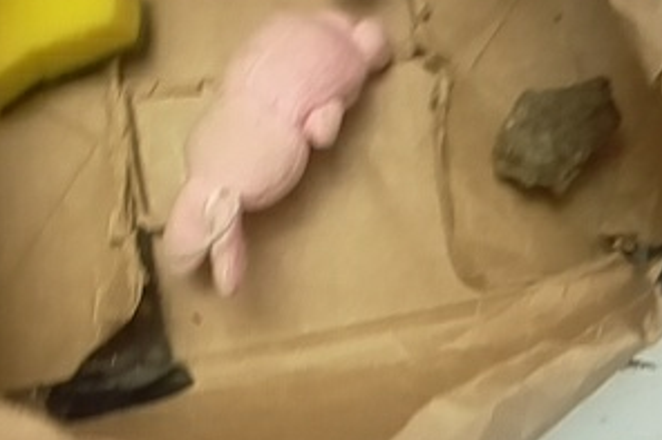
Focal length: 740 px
**Find the depth of the toy @ [294, 79]. Give it in m.**
0.218

**Find the depth of the rock @ [558, 128]. Give it in m.**
0.231

**Set the gripper width for the rock @ [558, 128]: how wide is it in m?**
0.041

